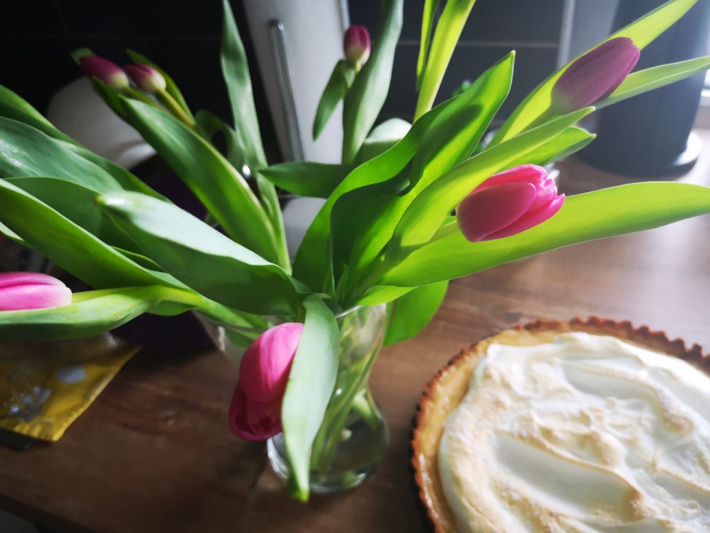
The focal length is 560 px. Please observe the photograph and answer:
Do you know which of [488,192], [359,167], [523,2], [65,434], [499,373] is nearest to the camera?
[488,192]

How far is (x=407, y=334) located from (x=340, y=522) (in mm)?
143

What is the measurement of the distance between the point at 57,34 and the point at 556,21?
0.83 metres

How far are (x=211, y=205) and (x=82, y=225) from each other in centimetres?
7

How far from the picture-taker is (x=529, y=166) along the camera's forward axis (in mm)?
201

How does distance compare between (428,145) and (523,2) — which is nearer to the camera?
(428,145)

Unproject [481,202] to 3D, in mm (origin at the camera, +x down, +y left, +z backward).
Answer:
(-23, -46, -204)

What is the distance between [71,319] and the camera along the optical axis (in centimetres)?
21

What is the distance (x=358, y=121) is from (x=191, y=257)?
0.59 feet

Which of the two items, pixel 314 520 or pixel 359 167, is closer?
pixel 359 167

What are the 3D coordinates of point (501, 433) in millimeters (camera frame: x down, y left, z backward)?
(108, -95, -361)

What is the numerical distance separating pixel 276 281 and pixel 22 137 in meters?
0.13

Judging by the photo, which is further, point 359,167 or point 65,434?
point 65,434

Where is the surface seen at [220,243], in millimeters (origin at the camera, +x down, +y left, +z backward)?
(-8, 50, -208)

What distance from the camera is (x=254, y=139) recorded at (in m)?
0.36

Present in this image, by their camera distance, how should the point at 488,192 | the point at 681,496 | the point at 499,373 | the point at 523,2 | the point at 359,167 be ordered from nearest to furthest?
1. the point at 488,192
2. the point at 359,167
3. the point at 681,496
4. the point at 499,373
5. the point at 523,2

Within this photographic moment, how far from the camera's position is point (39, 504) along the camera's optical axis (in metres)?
0.43

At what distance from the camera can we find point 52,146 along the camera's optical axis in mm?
250

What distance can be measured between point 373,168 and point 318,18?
326 millimetres

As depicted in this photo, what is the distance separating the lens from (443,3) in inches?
23.4

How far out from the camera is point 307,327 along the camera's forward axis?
23 centimetres

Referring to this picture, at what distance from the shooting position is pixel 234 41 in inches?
14.0

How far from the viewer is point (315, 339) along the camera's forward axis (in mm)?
222
